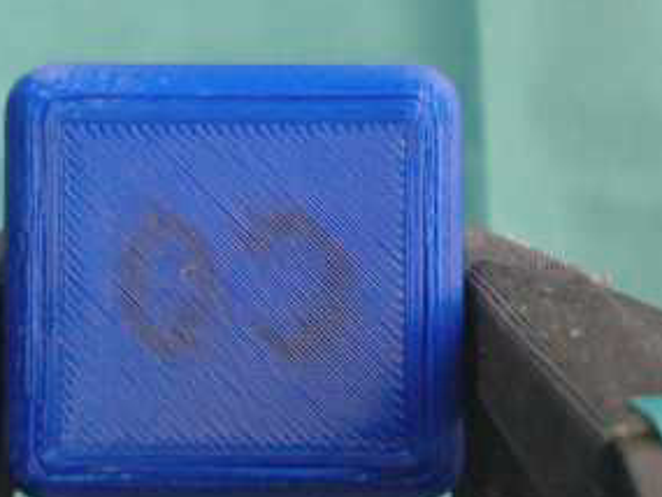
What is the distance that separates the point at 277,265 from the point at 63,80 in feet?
0.09

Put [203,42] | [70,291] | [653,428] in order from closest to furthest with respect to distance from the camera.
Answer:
[653,428] → [70,291] → [203,42]

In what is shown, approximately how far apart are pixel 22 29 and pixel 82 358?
0.29 metres

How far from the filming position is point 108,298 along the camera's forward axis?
0.14 metres

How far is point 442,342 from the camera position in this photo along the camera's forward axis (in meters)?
0.14

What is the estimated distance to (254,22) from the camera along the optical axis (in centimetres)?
41.2

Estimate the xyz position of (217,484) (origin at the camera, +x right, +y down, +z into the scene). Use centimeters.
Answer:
(-1.0, 2.2, 13.5)

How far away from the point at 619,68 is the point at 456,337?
295 mm

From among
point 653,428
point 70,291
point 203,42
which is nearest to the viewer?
point 653,428

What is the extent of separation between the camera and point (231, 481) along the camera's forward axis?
0.444 ft

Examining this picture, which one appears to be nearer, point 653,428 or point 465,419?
point 653,428

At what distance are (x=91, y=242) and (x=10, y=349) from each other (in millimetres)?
12

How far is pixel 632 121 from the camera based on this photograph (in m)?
0.42

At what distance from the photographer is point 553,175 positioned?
411 mm

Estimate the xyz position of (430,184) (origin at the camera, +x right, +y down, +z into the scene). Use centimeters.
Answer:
(0.9, -0.6, 13.8)

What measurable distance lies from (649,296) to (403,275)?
28.0 cm

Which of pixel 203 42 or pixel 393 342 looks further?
pixel 203 42

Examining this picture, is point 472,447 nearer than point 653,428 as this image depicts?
No

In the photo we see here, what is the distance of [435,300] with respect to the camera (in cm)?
13.7

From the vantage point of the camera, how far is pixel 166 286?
135mm

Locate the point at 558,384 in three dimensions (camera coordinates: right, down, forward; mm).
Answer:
(18, 11, 117)

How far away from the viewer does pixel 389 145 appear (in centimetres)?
13.7
